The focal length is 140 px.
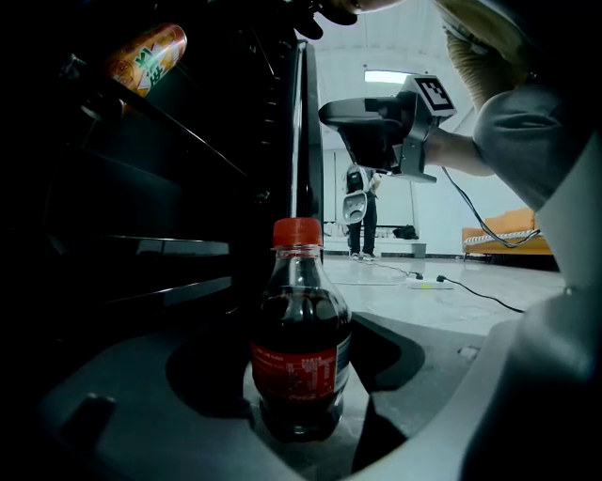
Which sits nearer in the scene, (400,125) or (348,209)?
(400,125)

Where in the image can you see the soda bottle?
(299, 349)

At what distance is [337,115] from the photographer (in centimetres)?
14.6

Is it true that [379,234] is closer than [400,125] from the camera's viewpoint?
No

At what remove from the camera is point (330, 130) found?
2864mm

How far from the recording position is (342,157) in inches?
124.60

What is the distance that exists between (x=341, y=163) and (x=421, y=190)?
199.0 centimetres

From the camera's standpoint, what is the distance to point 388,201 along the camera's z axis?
113.70 inches

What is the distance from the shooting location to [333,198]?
127.97 inches

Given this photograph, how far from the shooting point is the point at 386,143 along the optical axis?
0.537ft

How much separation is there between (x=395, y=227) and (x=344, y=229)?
1.21 metres

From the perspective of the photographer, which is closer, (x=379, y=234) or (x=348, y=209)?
(x=348, y=209)

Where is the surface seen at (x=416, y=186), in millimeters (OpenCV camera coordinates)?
(2622, -1250, 2568)

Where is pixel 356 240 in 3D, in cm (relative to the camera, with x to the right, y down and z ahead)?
(77.8, -2.1, 190.3)

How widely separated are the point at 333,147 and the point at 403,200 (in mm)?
2074

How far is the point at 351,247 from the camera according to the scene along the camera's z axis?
6.381ft

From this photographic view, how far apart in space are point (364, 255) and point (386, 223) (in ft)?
5.30

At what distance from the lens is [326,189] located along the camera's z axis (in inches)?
129.80
